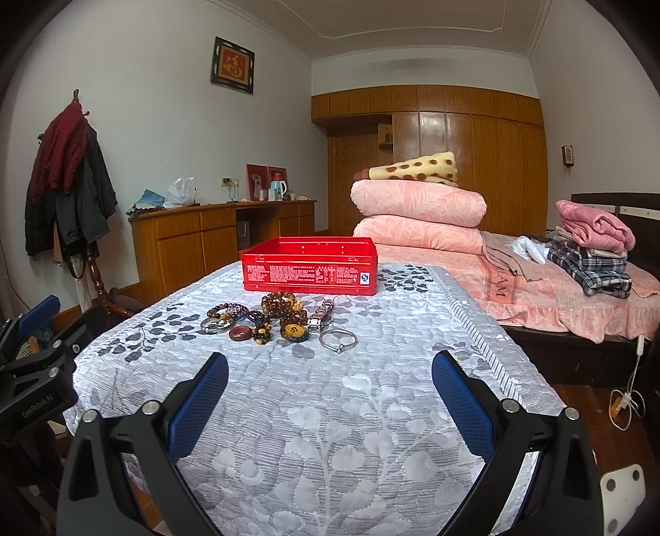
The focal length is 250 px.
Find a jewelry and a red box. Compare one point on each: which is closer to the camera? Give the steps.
Jewelry: at (340, 349), depth ≈ 27.1 cm
Red box: at (333, 265), depth ≈ 41.8 cm
Compare the depths: 27.1 < 41.8
Answer: jewelry
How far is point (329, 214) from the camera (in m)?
4.45
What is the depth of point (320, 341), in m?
0.29
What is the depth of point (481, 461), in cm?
11.3
